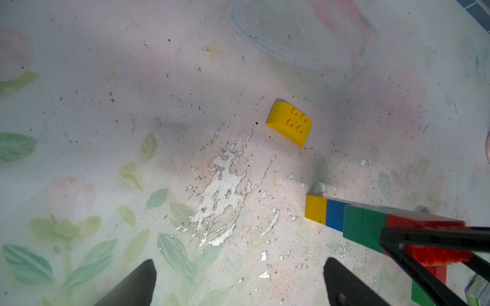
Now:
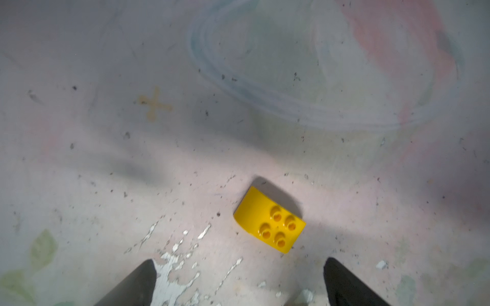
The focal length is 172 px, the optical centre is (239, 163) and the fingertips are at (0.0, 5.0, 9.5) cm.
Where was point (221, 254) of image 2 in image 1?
[261, 153]
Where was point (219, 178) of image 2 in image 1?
[254, 98]
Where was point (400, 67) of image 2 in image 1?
[344, 33]
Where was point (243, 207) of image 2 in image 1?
[272, 114]
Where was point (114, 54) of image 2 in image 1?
[190, 22]
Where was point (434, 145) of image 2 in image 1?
[374, 79]
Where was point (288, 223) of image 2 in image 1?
[302, 118]
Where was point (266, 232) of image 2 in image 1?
[290, 124]
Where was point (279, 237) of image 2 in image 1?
[298, 127]
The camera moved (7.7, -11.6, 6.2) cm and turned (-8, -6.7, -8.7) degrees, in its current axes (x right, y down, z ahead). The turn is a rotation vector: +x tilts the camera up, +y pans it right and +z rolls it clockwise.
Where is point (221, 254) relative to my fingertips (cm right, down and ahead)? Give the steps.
Match in image 1: (261, 153)
Lens distortion: small
Corrected for the turn = (261, 153) rotated by (8, 6.7, 8.7) degrees = (286, 133)
Shift in y = 133 - 254 = -121 px
Pixels from centre = 133 - 163 = -30 px
Depth = (focal length * move down - pixels from centre * move ahead) / shift = (172 * (-11.6) - (-30) * 6.2) / (-121) = (-1995.2 - (-186)) / (-121) = -1809.2 / (-121) = 15.0 cm
Right of the camera: about -1.5 cm
Down from the camera: about 7.4 cm
From the fingertips = (right, down, depth) - fingertips = (-1.5, 7.4, 15.0) - (0.0, 5.0, 9.5) = (-1.5, 2.4, 5.5) cm
Between the fingers? no
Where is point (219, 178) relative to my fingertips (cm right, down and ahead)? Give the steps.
Match in image 1: (254, 98)
Lens distortion: small
Corrected for the turn = (254, 98) rotated by (8, 6.7, 8.7) degrees = (289, 72)
Shift in y = 72 - 178 = -106 px
Pixels from centre = 72 - 163 = -91 px
Depth = (focal length * move down - pixels from centre * move ahead) / shift = (172 * (-11.6) - (-91) * 6.2) / (-106) = (-1995.2 - (-564.2)) / (-106) = -1431 / (-106) = 13.5 cm
Right of the camera = (x - centre x) * depth / focal length = (219 - 239) * 13.5 / 172 = -1.6 cm
Down from the camera = (y - centre y) * depth / focal length = (178 - 163) * 13.5 / 172 = 1.2 cm
From the fingertips = (right, down, depth) - fingertips = (-1.6, 1.2, 13.5) - (0.0, 5.0, 9.5) = (-1.6, -3.8, 4.0) cm
Between the fingers? no
